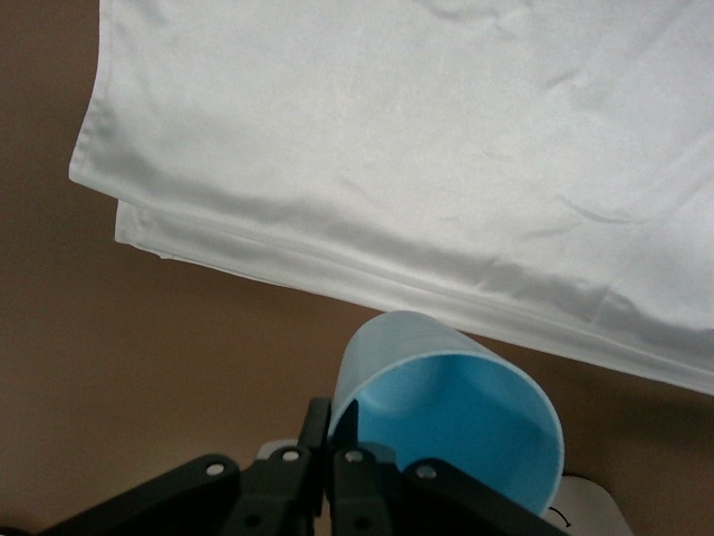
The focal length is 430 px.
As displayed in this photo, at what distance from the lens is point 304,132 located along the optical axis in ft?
1.084

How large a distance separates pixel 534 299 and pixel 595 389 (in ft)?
0.333

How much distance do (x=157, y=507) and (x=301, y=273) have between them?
0.888ft

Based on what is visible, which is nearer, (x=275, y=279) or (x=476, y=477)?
(x=476, y=477)

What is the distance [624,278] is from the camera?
33.1 centimetres

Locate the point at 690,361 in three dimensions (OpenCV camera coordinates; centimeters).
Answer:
(26.2, 7.0, 34.0)

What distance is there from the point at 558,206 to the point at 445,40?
14.5cm

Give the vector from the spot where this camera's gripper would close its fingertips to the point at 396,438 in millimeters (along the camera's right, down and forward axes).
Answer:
(28, 17, 42)

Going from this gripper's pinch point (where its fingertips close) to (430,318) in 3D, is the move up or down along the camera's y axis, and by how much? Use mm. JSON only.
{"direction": "up", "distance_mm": 41}

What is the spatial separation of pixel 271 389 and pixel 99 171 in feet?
0.775

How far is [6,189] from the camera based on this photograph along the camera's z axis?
378 millimetres

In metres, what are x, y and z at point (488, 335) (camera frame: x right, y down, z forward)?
(0.105, 0.052, 0.356)

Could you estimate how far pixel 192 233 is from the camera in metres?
0.358

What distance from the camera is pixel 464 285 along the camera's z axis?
344 millimetres

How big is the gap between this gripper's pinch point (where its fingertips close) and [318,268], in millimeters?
205

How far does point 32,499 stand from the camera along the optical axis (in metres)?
0.490

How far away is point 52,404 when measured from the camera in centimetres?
44.4

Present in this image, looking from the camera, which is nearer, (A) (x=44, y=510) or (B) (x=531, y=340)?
(B) (x=531, y=340)

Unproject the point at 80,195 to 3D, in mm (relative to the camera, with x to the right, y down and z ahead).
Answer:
(-242, -67, 372)

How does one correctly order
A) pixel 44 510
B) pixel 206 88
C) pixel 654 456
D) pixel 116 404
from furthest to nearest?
pixel 44 510, pixel 116 404, pixel 654 456, pixel 206 88

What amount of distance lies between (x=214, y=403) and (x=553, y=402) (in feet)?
1.027

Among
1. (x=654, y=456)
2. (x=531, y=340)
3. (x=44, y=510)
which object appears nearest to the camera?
(x=531, y=340)

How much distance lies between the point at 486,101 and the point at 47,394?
50.0 centimetres

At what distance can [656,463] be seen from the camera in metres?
0.378

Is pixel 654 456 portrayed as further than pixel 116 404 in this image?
No

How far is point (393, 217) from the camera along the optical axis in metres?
0.339

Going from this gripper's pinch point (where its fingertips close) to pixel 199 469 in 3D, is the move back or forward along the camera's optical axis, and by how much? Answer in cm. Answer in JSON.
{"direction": "back", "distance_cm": 5.5}
